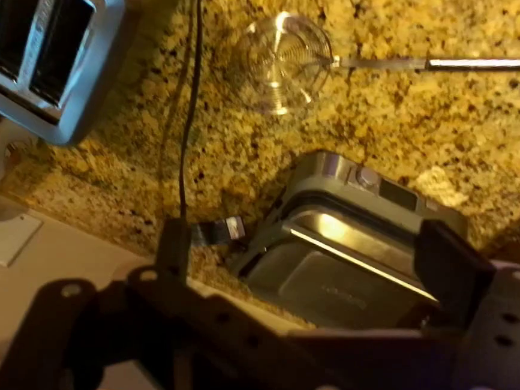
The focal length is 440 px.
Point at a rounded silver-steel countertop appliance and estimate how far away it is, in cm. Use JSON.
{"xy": [324, 264], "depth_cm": 65.4}
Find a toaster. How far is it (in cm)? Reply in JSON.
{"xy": [55, 42], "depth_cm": 50.0}
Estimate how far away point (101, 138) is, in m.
0.816
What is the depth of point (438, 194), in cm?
71.5
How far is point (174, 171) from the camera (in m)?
0.823
